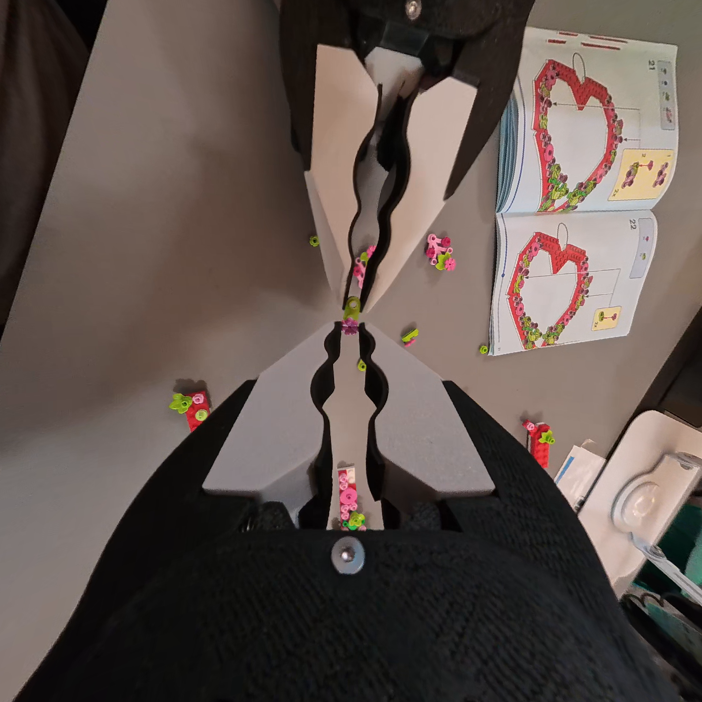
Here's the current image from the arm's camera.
shallower of the spot at pixel (232, 575) and the spot at pixel (342, 381): The spot at pixel (232, 575).
the spot at pixel (109, 144) distance to camera: 17.8 centimetres.
the spot at pixel (470, 412) z-depth: 8.4 centimetres.
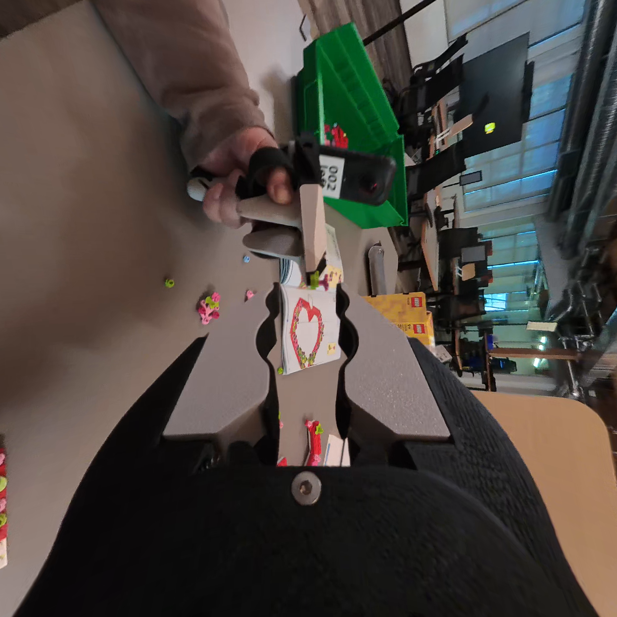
shallower of the spot at pixel (516, 28) and the spot at pixel (82, 459): The spot at pixel (82, 459).
the spot at pixel (45, 273) distance to camera: 16.5 centimetres.
the spot at pixel (58, 139) z-depth: 17.4 centimetres.
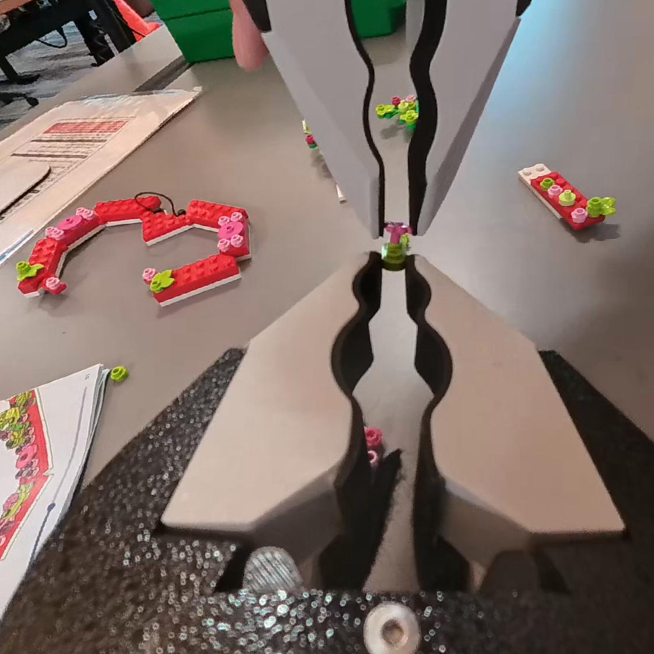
shallower of the spot at pixel (40, 482) and the spot at pixel (574, 108): The spot at pixel (40, 482).
the spot at pixel (456, 358) distance to camera: 9.1 centimetres.
the spot at pixel (396, 134) z-depth: 34.0 centimetres.
